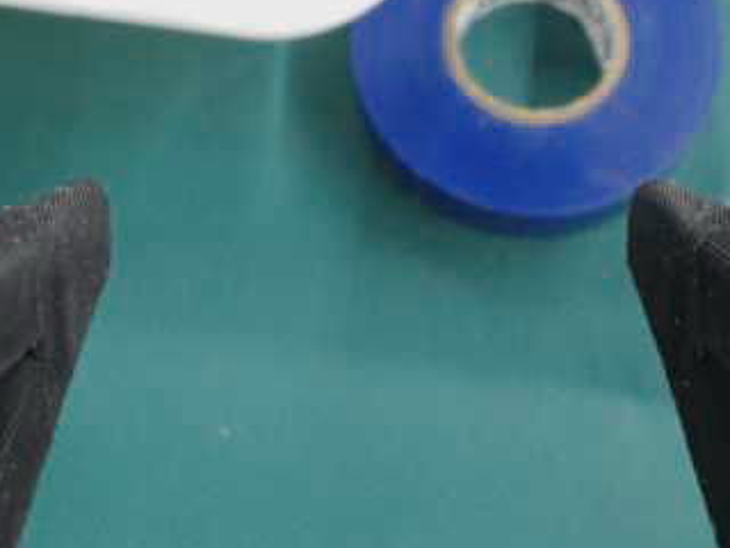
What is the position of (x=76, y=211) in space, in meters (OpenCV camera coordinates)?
(-0.031, -0.007, 0.153)

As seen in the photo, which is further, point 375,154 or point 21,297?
point 375,154

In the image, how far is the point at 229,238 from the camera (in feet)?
0.987

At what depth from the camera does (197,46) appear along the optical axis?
12.22 inches

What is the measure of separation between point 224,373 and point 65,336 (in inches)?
5.61

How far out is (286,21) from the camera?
0.269 m

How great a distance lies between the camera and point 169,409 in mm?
293

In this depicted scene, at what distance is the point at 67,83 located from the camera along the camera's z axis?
12.14 inches

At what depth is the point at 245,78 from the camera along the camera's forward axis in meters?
0.309

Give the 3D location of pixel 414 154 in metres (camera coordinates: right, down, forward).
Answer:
(0.010, -0.024, 0.287)

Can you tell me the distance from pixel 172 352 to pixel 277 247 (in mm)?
30

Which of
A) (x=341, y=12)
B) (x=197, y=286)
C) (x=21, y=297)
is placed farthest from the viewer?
(x=197, y=286)

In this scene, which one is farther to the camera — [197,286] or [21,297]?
[197,286]

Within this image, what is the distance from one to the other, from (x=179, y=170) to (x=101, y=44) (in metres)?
0.034

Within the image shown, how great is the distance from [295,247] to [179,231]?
0.024 m

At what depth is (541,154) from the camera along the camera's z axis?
28.7 cm

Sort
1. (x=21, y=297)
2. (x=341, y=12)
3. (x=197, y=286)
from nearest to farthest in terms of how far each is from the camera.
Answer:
(x=21, y=297) → (x=341, y=12) → (x=197, y=286)

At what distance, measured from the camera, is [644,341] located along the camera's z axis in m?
0.296

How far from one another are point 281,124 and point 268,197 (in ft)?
0.053

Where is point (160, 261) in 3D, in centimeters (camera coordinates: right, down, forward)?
(-4.2, -0.3, 30.0)

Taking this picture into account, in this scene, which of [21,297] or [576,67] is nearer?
[21,297]

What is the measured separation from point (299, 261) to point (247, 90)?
1.55 inches

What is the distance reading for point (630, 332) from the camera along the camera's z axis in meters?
0.297
